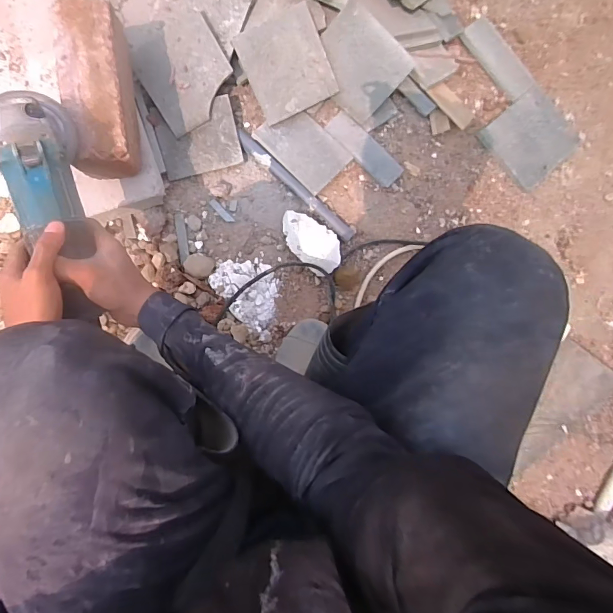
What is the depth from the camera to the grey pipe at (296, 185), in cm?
67.4
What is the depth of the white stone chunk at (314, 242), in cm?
65.5
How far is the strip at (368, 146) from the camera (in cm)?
69.3
